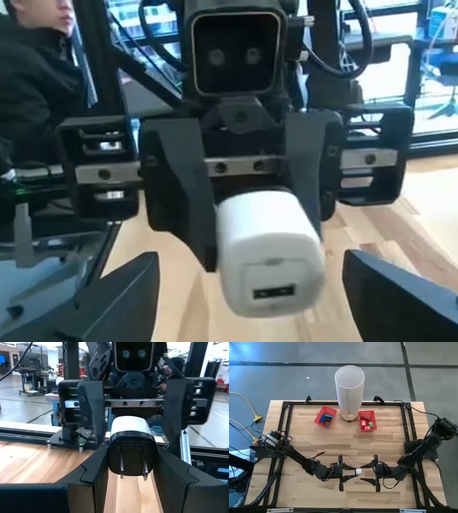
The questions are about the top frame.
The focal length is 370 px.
I'm curious how wide the adapter at x=268, y=257 is.
(A) 3.0 cm (B) 1.9 cm (C) 4.8 cm
(A)
How far does the camera sit from the adapter at x=268, y=257?
(A) 4.0 cm (B) 10.1 cm (C) 6.4 cm
(B)
